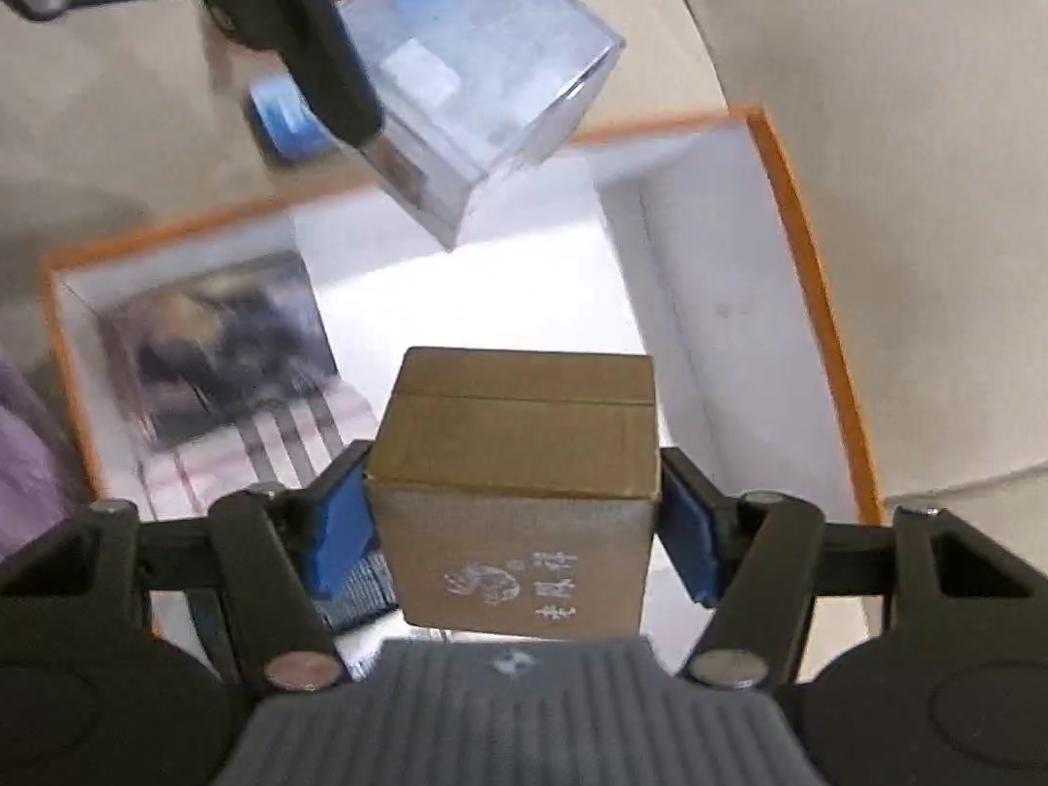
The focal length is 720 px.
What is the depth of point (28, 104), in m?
0.25
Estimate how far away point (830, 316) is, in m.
0.27
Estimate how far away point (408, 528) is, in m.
0.12
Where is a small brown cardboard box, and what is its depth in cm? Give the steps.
Location: (511, 468)
Edges: (367, 487), (657, 498)
Size in pixels = sqrt((657 - 367)^2 + (498 - 487)^2) = 290 px
True size ≈ 4.8 cm
Distance from the camera = focal length * true size / size in pixels = 720 * 4.8 / 290 = 11.9 cm
